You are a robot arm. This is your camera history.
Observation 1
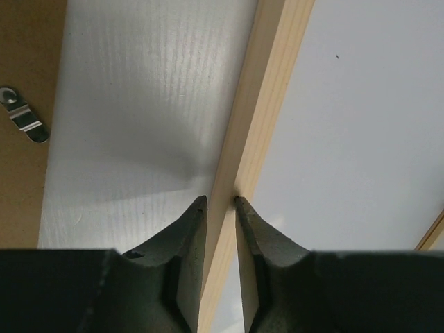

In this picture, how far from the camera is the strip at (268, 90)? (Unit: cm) 13.0 centimetres
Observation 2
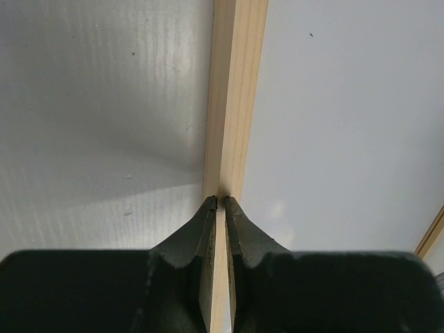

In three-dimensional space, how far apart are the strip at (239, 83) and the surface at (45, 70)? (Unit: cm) 7.8 centimetres
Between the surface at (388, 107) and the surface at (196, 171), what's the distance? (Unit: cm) 14.0 centimetres
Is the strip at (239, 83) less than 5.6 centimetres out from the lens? nope
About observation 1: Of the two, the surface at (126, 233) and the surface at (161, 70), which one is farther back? the surface at (126, 233)
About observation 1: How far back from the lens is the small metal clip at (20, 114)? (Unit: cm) 10.2 centimetres
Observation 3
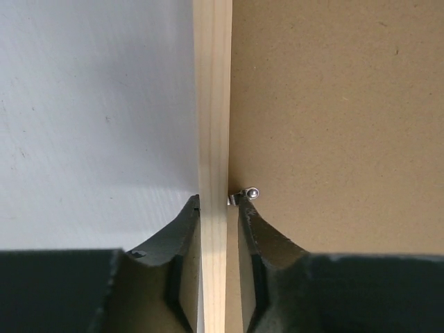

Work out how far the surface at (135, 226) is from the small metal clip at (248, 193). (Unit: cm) 7.2 centimetres
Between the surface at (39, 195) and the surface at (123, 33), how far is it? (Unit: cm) 10.3 centimetres
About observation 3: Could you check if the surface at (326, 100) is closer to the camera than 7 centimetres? nope
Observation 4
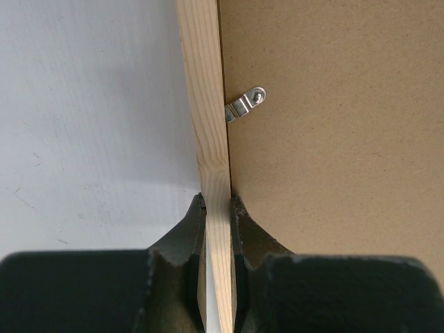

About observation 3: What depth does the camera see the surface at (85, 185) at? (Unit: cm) 15.0 centimetres
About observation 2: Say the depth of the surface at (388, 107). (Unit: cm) 18.7 centimetres
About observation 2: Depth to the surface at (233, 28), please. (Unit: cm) 11.2 centimetres
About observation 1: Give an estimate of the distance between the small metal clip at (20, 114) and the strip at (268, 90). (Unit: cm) 10.2 centimetres
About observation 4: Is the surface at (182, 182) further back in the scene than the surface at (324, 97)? yep
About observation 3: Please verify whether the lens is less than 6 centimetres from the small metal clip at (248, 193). nope
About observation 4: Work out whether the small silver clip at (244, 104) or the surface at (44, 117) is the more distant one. the surface at (44, 117)
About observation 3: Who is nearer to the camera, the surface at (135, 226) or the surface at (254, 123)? the surface at (254, 123)
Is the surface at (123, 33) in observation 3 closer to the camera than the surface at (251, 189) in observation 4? yep
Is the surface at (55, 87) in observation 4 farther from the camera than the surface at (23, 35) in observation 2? yep
